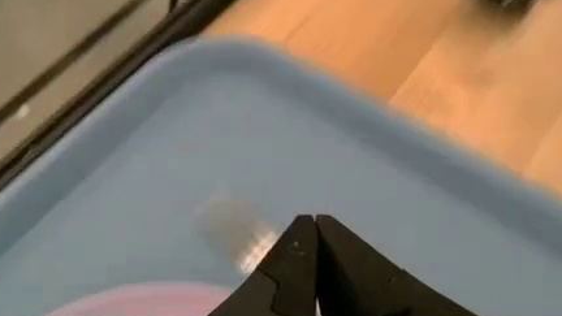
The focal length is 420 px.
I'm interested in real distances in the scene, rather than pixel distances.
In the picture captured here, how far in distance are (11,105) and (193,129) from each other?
164.8 cm

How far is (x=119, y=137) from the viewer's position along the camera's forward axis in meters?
0.30

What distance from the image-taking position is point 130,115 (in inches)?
11.94

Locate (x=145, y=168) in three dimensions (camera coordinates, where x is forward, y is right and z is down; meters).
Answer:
(0.286, -0.093, 0.007)

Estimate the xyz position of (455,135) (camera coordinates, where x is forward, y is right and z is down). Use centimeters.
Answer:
(27.2, 11.2, -1.4)

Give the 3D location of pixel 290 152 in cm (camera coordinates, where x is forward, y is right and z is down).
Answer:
(27.8, 0.6, -0.3)

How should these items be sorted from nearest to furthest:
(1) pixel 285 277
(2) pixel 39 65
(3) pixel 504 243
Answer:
(1) pixel 285 277, (3) pixel 504 243, (2) pixel 39 65

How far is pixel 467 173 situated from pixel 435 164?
0.02 m

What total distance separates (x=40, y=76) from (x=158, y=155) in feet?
5.46

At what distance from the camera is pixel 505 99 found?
0.924 ft

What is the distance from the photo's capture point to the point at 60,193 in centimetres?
27.8

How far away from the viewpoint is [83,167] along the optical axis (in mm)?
286

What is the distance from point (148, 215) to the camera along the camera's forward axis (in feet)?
0.88

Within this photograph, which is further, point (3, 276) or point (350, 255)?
point (3, 276)

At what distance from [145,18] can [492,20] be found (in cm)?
167.5

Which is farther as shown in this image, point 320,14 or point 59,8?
point 59,8

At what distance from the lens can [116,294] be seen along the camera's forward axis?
213 millimetres

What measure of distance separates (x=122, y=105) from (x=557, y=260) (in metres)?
0.29

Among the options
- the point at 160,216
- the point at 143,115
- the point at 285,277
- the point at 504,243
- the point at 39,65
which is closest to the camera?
the point at 285,277

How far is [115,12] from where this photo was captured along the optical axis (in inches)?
70.30

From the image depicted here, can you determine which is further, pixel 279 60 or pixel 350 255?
pixel 279 60

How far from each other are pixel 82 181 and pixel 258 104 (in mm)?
132

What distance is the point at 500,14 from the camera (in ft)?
1.04
